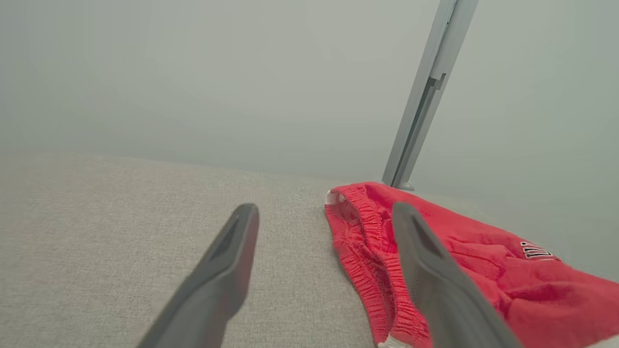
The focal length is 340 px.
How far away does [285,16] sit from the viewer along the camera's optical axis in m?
0.60

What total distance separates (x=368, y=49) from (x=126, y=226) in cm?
52.7

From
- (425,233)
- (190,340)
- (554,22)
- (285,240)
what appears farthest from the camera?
(554,22)

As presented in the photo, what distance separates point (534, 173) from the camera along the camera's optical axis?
81.5 centimetres

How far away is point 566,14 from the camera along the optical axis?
640 mm

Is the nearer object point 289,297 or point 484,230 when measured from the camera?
point 289,297

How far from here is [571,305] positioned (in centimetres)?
19.5

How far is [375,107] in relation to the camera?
2.317ft

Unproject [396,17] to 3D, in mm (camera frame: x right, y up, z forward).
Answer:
(164, 294, 624)

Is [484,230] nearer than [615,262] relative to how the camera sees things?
Yes

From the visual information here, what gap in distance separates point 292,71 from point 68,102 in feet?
1.35

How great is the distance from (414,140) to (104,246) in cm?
64.5

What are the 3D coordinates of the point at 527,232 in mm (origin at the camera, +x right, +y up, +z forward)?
(284, -77, 427)

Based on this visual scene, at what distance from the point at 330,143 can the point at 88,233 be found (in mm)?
517

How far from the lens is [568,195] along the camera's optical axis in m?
0.85

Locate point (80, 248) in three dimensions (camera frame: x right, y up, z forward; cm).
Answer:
(-17.3, -5.7, 26.5)

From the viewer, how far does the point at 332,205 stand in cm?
36.8

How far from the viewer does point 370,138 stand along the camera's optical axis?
0.74 m

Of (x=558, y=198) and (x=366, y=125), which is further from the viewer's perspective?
(x=558, y=198)

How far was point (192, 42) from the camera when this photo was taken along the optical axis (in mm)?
608

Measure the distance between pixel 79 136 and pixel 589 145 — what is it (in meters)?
1.13

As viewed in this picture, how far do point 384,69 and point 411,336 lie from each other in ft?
1.84

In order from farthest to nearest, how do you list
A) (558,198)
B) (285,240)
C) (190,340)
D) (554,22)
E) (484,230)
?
1. (558,198)
2. (554,22)
3. (484,230)
4. (285,240)
5. (190,340)
